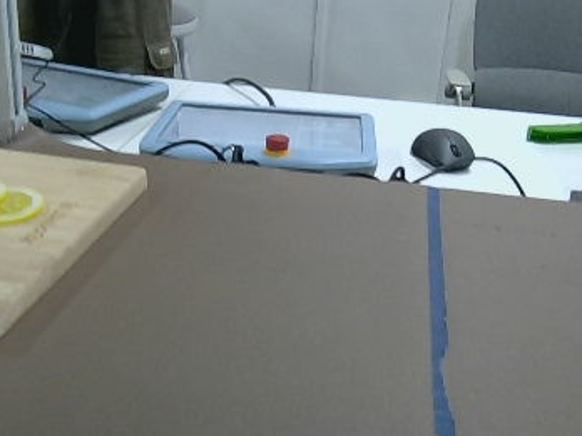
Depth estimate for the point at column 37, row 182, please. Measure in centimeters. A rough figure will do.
58 centimeters

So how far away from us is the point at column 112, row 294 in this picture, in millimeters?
471 millimeters

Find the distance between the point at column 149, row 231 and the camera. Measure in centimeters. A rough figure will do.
56 centimeters

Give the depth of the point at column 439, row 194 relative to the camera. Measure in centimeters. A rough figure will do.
66 centimeters

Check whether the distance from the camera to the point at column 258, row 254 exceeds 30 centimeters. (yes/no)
yes

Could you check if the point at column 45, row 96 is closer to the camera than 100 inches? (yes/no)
yes

